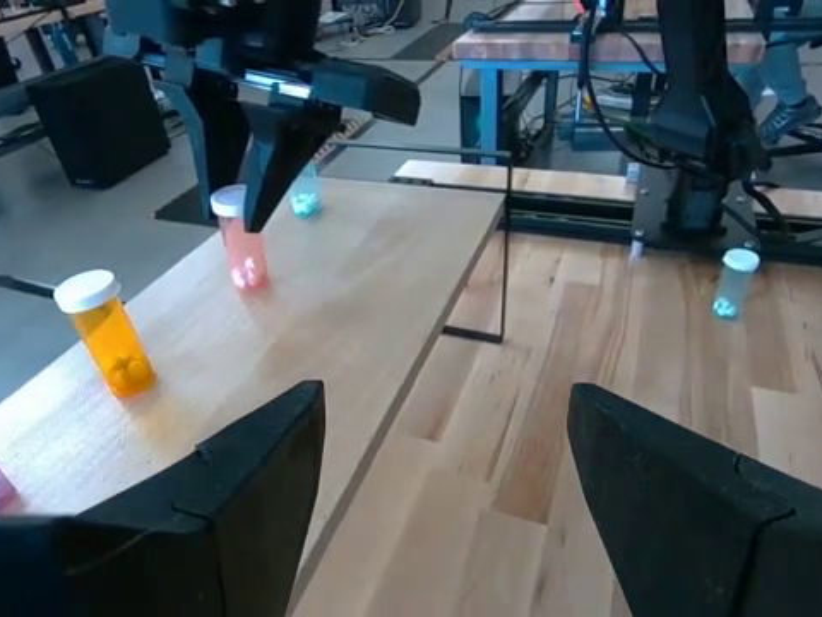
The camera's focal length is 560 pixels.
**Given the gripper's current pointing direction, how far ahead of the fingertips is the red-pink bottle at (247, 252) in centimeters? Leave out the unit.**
23.4

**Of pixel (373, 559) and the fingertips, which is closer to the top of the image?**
the fingertips

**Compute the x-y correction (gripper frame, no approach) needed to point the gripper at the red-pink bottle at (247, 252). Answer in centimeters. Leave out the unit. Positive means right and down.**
-10.9, 2.5

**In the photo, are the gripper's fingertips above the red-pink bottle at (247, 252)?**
no

